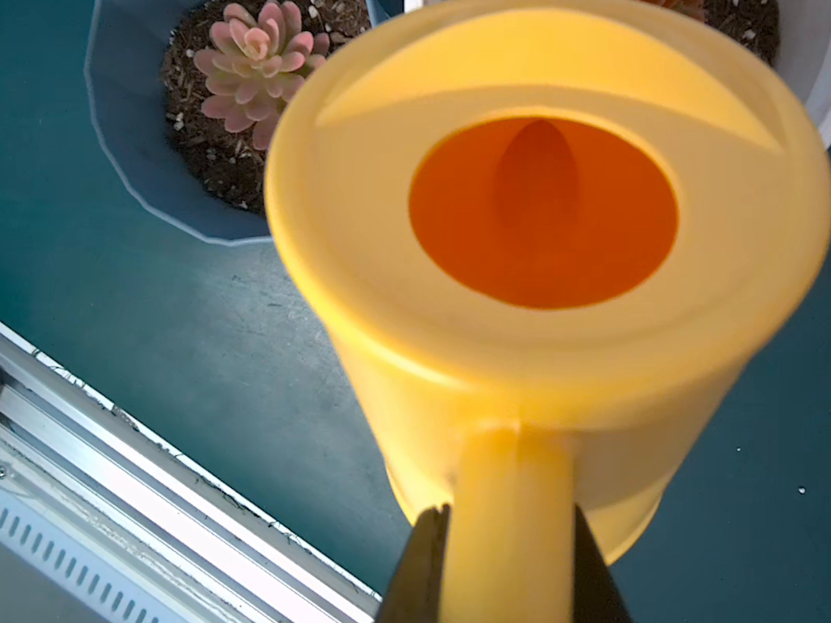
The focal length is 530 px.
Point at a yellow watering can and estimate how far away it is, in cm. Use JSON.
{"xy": [538, 390], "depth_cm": 6.1}
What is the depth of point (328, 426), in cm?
37.7
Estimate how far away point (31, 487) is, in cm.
40.8
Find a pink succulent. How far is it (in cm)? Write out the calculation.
Location: (263, 58)
Edge pixels: (218, 119), (294, 3)
Size in the image = √((294 − 218)² + (119 − 3)²) = 139 px
Actual size ≈ 6.4 cm
Distance = focal length × actual size / size in the image = 530 × 6.4 / 139 = 24.4 cm
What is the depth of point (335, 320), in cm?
6.7
